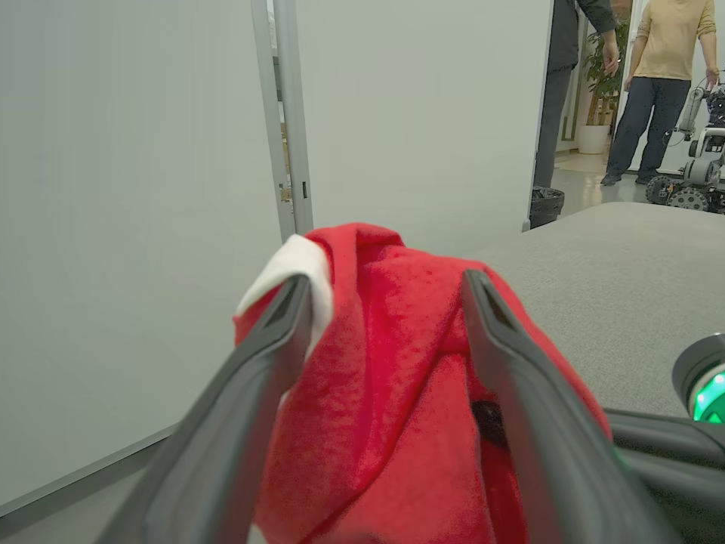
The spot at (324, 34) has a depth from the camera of 700 mm.
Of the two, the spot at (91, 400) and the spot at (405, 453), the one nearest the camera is the spot at (405, 453).
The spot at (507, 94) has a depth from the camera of 1102 mm.
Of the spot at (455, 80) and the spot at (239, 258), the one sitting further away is the spot at (455, 80).
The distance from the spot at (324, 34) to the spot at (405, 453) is 797 mm.
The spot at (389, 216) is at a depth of 934 mm.
